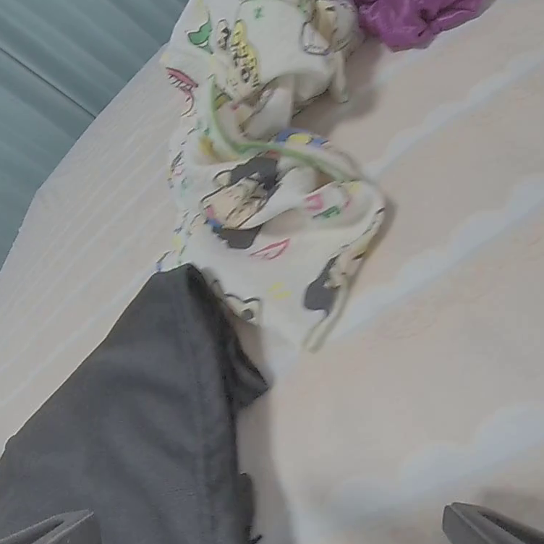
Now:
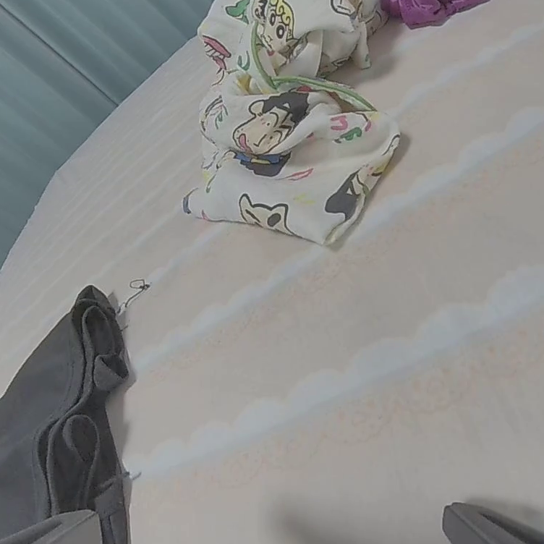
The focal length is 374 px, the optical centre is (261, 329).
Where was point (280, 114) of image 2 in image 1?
[249, 186]
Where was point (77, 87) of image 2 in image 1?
[55, 104]
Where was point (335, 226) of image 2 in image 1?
[313, 327]
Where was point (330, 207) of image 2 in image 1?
[307, 302]
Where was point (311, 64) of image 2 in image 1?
[281, 111]
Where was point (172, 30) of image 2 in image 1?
[146, 37]
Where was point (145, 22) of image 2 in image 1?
[119, 32]
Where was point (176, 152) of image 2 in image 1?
[150, 190]
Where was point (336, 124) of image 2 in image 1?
[310, 204]
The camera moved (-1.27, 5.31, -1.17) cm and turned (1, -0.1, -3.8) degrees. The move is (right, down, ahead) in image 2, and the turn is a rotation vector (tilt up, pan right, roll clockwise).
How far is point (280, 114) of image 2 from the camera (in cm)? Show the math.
Same point in image 1: (249, 186)
Lens distortion: too large to triangulate
Depth ≈ 19.7 cm
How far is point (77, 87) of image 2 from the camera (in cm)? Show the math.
Same point in image 1: (55, 104)
Lens distortion: too large to triangulate
Depth ≈ 135.1 cm
